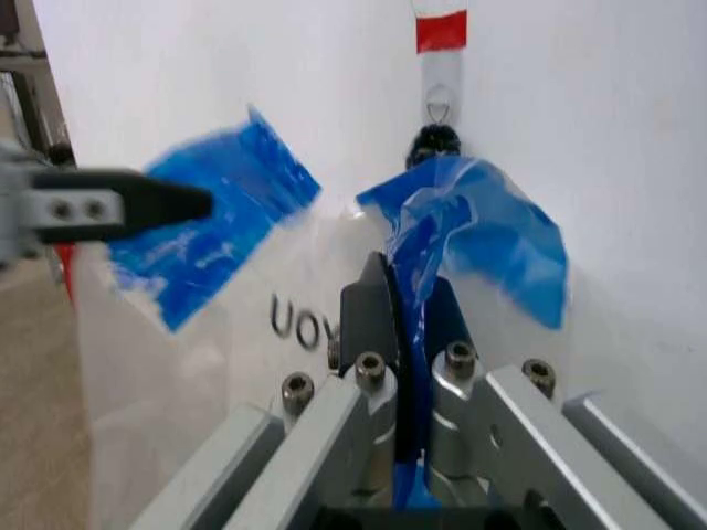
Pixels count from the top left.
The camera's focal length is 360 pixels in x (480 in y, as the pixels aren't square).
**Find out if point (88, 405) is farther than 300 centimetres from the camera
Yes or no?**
no

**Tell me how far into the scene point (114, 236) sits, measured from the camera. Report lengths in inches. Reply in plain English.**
The estimated depth of point (114, 236) from the camera is 5.5 inches.

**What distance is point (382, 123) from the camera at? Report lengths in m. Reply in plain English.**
The distance between the lens and point (382, 123) is 0.408 metres.

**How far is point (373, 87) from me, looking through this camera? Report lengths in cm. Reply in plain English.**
Point (373, 87) sits 40.2 centimetres from the camera.

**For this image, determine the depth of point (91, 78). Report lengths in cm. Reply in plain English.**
In this image, the depth of point (91, 78) is roughly 65.6 centimetres.

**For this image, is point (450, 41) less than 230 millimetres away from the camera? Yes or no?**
no

